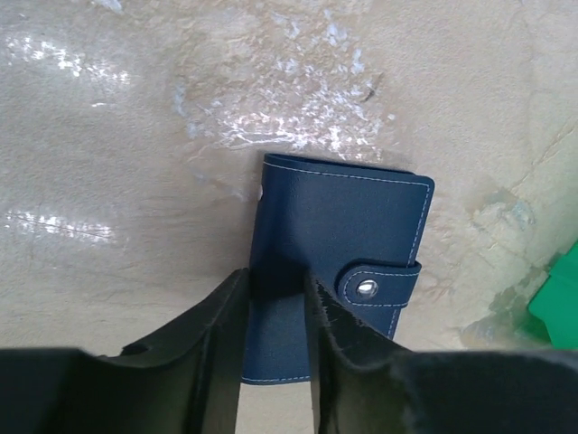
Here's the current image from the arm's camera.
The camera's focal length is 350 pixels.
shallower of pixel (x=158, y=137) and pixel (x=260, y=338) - pixel (x=158, y=137)
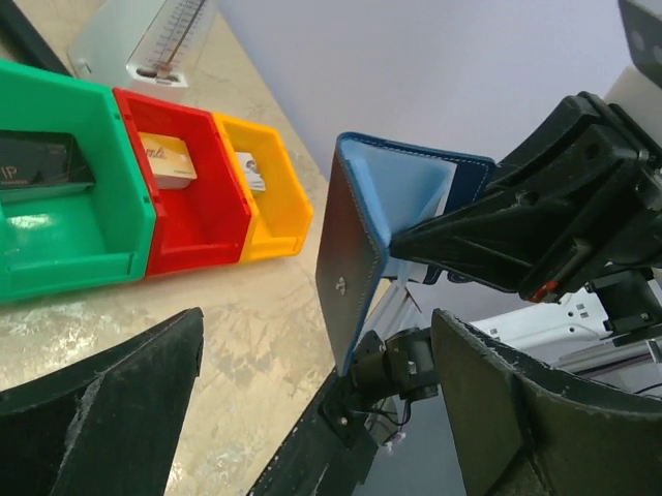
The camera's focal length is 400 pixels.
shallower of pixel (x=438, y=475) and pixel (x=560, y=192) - pixel (x=560, y=192)
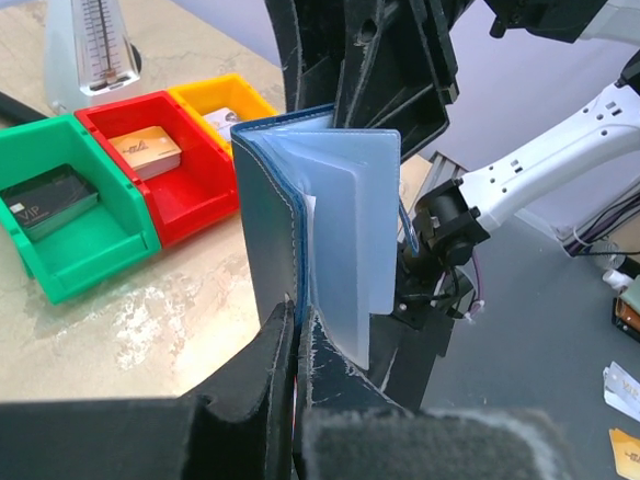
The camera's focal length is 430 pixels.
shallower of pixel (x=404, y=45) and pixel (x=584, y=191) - pixel (x=404, y=45)
